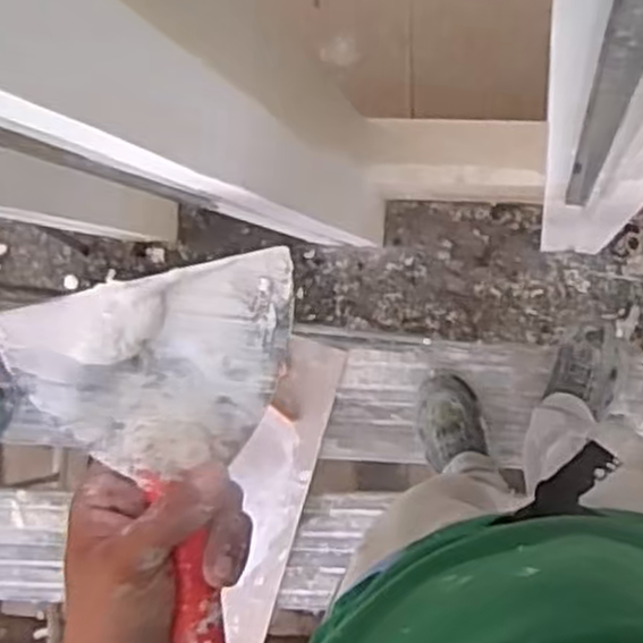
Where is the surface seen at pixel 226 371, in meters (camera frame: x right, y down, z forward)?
(-0.044, 0.025, 0.440)

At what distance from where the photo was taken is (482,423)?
149.5 centimetres

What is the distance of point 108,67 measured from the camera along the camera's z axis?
1248 millimetres

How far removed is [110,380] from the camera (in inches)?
17.44

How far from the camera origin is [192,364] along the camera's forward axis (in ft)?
1.45

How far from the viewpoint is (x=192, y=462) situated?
44.1 cm

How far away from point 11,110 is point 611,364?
0.94m

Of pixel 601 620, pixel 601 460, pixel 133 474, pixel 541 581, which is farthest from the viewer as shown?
pixel 601 460

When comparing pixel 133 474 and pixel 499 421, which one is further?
pixel 499 421

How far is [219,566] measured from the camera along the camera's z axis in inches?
16.93

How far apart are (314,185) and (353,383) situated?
4.091ft

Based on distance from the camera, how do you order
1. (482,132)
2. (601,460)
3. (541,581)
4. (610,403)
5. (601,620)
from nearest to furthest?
(601,620) < (541,581) < (601,460) < (610,403) < (482,132)

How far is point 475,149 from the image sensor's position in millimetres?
2711

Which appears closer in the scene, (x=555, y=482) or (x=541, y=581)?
(x=541, y=581)

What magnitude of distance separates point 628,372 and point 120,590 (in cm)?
115.8

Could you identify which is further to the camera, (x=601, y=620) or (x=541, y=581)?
(x=541, y=581)

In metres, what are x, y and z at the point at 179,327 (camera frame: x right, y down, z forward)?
(-0.066, 0.003, 0.437)

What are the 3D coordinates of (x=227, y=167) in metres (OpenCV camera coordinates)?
(-0.161, -0.275, 1.637)

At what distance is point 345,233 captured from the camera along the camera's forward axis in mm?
2899

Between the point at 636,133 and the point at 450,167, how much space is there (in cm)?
176.7

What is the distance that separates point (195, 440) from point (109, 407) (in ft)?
0.14

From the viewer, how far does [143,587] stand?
0.42 metres

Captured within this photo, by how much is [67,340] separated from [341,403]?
1.16 meters
